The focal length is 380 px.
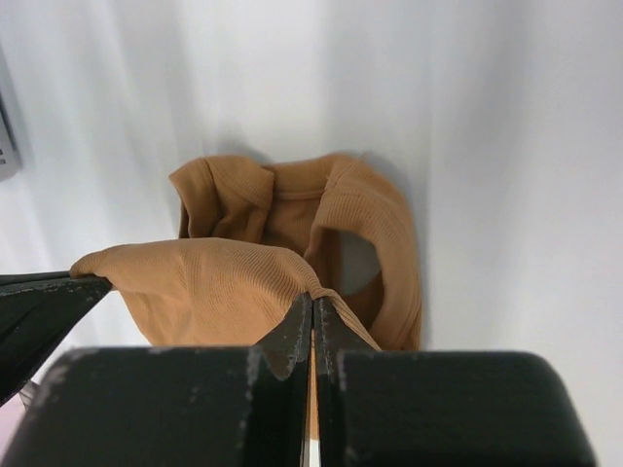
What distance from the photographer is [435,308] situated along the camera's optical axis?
24.6 centimetres

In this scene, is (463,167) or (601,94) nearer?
(601,94)

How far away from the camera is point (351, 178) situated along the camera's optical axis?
21.5cm

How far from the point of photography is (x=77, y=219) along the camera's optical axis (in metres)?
0.43

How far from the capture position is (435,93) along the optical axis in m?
0.20

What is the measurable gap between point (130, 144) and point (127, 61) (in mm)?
70

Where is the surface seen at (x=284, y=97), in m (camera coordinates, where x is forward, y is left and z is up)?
(0.242, 0.022, 0.086)

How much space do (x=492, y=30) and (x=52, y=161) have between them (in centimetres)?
44.4

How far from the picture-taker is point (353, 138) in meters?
0.23

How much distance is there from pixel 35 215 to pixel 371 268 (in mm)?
464

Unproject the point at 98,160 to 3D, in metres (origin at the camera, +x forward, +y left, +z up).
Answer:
(0.368, 0.218, 0.071)

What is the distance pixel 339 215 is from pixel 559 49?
127mm

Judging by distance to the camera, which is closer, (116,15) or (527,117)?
(527,117)

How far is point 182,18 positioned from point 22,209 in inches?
15.68

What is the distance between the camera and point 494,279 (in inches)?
8.66

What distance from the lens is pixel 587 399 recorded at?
0.22m

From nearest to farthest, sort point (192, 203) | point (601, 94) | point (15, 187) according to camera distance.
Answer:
point (601, 94) < point (192, 203) < point (15, 187)

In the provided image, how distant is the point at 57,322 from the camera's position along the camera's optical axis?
0.734 feet

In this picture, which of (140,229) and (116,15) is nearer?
(116,15)

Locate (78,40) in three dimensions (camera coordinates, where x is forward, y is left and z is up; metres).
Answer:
(0.319, 0.207, 0.164)

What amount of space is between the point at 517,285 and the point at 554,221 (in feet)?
0.14

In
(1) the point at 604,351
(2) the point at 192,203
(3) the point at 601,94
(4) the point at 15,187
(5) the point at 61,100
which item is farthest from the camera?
(4) the point at 15,187

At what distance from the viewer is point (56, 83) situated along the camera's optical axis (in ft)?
1.16
